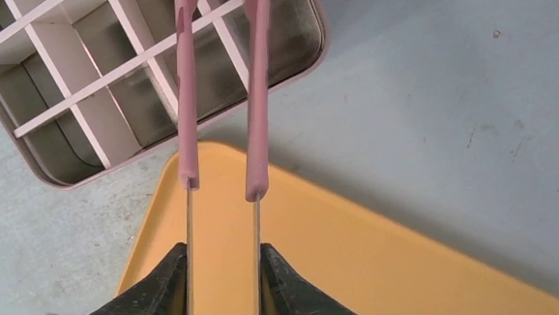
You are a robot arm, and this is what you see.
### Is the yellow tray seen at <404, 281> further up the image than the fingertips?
no

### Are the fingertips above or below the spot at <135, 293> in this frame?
above

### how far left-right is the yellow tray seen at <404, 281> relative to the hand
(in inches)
5.0 inches to the right

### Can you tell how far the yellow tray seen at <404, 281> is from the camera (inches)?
about 11.4 inches

